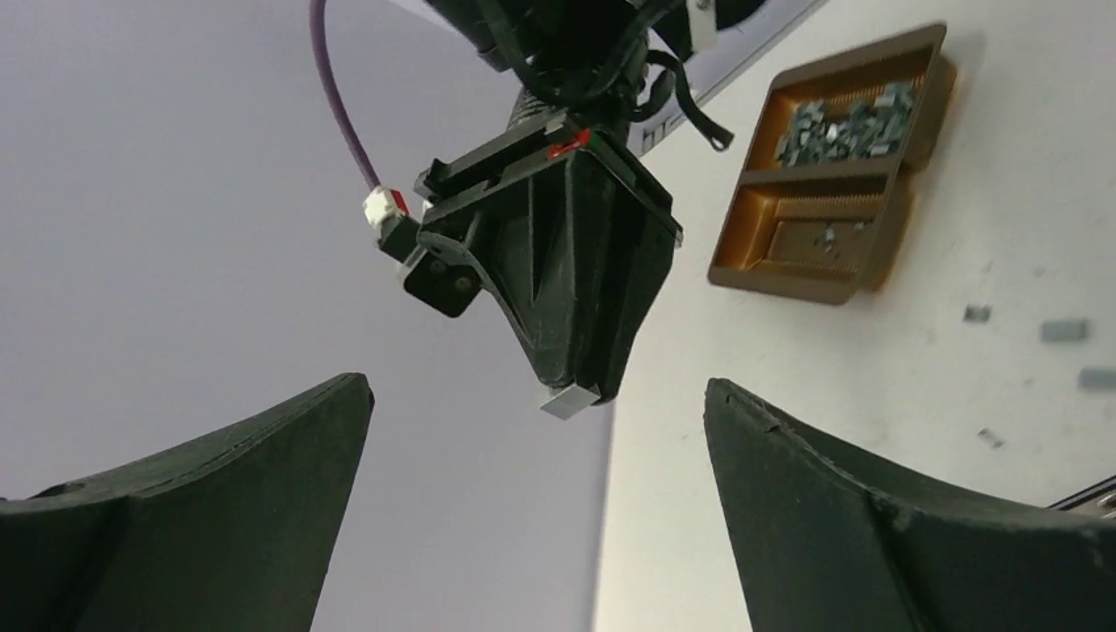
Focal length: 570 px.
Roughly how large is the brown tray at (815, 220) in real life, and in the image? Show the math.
Actual size ≈ 24.3 cm
Edges: (791, 297), (877, 42)
Apparent size = √((877 − 791)² + (297 − 42)²) = 269 px
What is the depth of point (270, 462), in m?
0.098
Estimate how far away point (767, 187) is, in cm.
61.1
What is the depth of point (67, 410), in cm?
52.9
